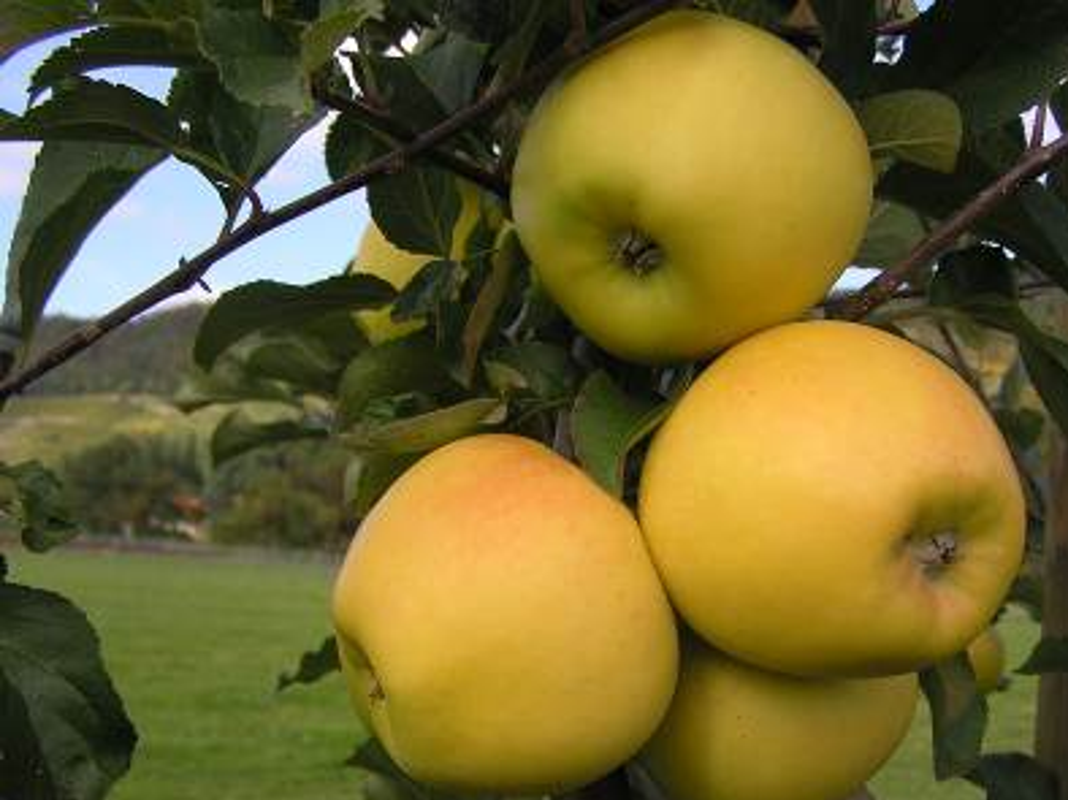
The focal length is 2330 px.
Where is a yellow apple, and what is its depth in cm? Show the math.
Position in the image: (833, 505)
Endpoints: (649, 448), (1020, 560)
Apparent size = √((1020 - 649)² + (560 - 448)²) = 388 px
Real size ≈ 7.9 cm
Depth = focal length × real size / apparent size = 2330 × 7.9 / 388 = 47.4 cm
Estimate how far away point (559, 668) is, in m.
0.469
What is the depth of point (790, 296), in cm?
49.4
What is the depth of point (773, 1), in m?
0.538
